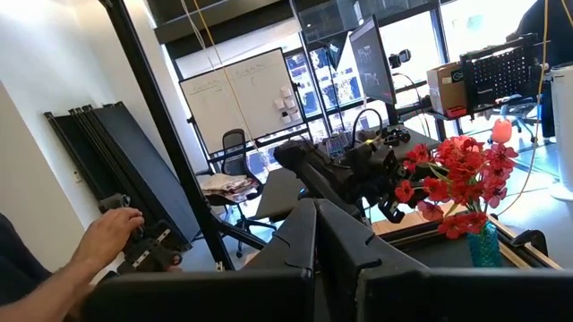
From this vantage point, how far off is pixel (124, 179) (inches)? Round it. 117 in.
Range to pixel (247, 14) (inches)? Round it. Roughly 136 in.
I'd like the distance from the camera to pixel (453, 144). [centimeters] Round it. Around 51 cm.
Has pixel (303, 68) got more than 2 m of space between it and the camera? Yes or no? yes
